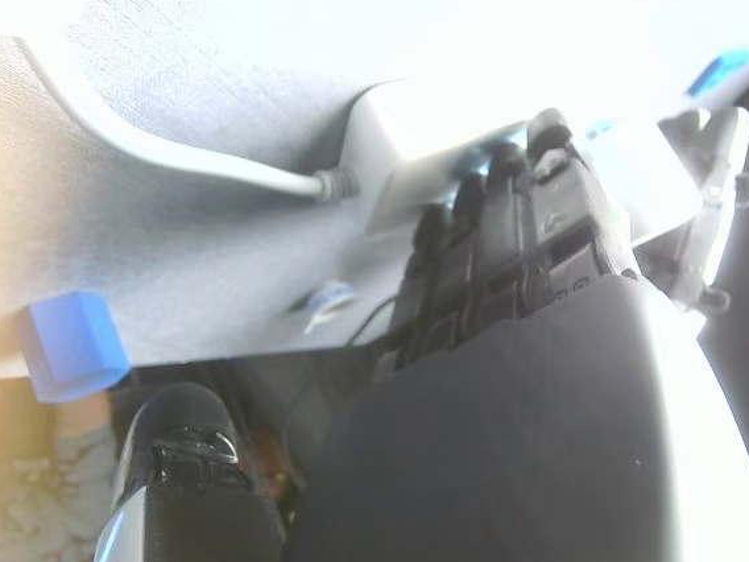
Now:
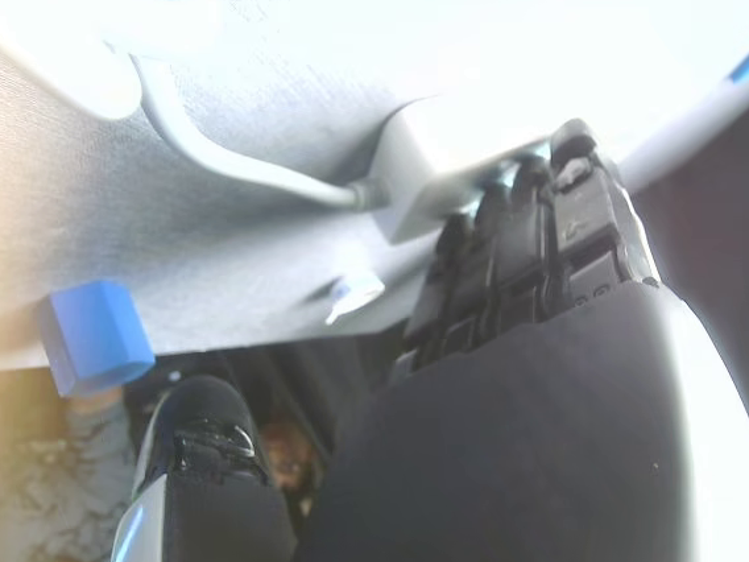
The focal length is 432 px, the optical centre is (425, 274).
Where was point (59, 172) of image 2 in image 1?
[36, 189]
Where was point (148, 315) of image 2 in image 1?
[125, 326]
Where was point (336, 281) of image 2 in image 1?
[314, 292]
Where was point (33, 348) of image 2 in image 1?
[14, 359]
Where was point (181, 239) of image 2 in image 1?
[154, 251]
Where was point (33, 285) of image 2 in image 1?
[13, 296]
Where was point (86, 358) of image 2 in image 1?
[63, 364]
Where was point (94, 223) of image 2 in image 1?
[69, 236]
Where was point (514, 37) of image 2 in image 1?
[461, 61]
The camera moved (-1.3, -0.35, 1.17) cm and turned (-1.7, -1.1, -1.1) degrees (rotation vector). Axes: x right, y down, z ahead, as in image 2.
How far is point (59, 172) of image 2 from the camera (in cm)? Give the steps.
Match in image 1: (36, 189)
Lens distortion: small
With the camera's turn undone = (36, 189) rotated by (1.7, 1.1, 1.1) degrees = (50, 170)
Shift in x = 50 - 59 = -9 px, too small to triangulate
Depth ≈ 10.7 cm
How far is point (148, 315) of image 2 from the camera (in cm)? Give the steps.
Match in image 1: (125, 326)
Lens distortion: small
With the camera's turn undone = (125, 326) rotated by (1.7, 1.1, 1.1) degrees = (137, 307)
Shift in x = 137 - 148 = -11 px
Pixels from centre = 137 - 425 = -288 px
Depth = (focal length × move right - pixels from centre × move ahead) / shift = (432 × (-1.3) - (-288) × 1.17) / (-11) = (-561.6 - (-336.96)) / (-11) = -224.64 / (-11) = 20.4 cm
